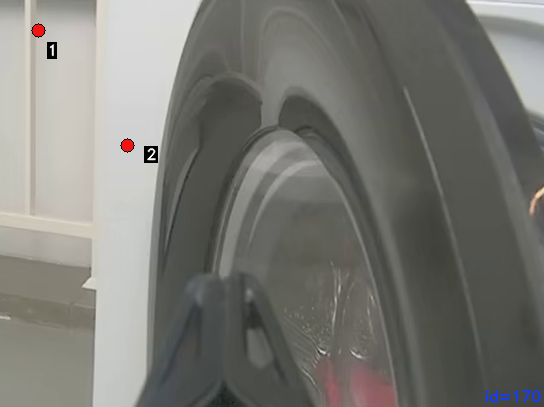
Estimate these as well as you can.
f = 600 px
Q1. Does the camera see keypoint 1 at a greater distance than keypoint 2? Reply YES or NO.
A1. YES.

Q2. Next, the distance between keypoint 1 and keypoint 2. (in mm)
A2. About 1000 mm.

